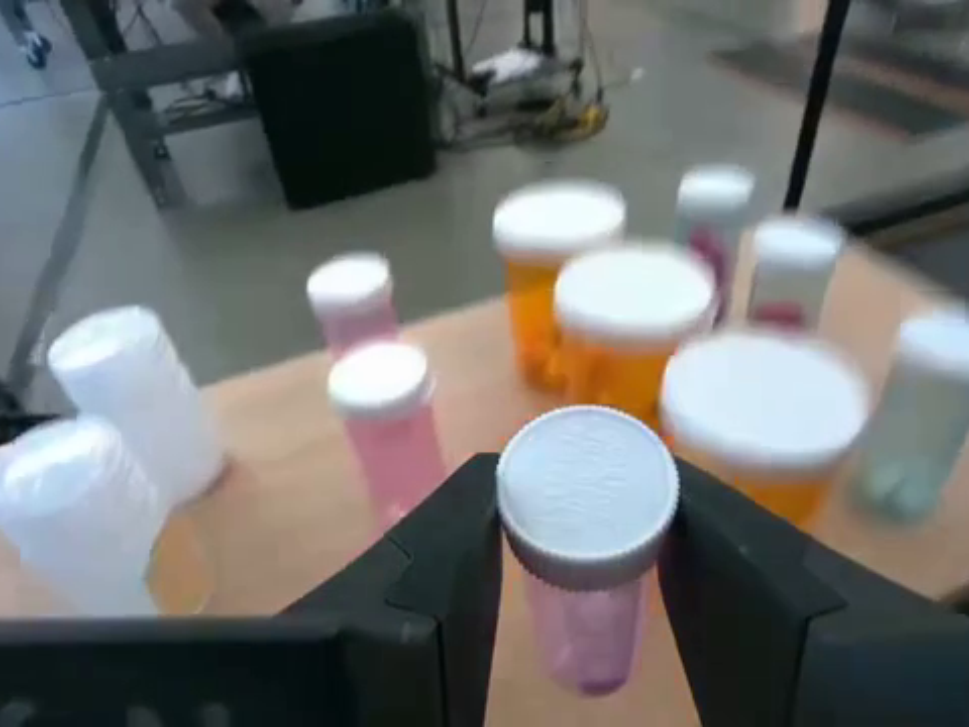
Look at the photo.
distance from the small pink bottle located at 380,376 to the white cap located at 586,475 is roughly 9.4 centimeters
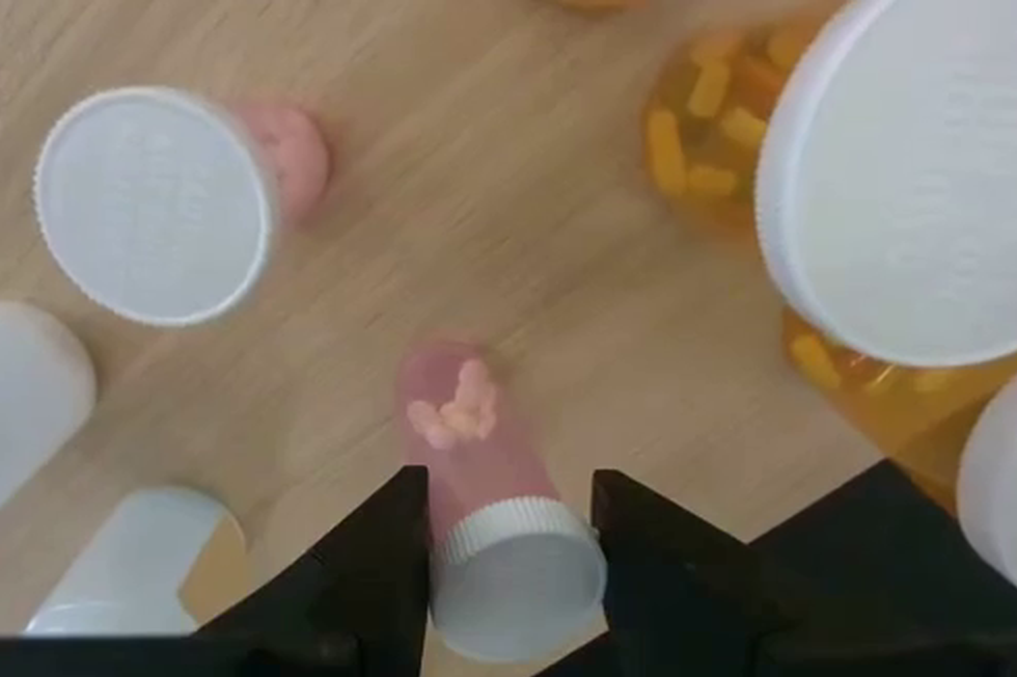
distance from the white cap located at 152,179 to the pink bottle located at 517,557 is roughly 6.5 centimeters
